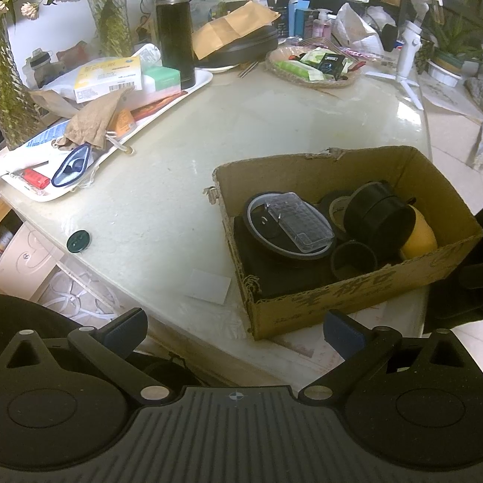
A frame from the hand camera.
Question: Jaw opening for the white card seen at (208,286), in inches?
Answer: 1.1in.

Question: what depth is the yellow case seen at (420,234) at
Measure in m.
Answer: 0.213m.

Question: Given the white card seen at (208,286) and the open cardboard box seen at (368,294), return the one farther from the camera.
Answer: The white card.

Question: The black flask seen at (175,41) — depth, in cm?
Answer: 39.8cm.

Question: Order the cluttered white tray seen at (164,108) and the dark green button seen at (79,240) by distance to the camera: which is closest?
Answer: The dark green button.

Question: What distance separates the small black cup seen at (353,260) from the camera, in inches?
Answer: 8.2in.

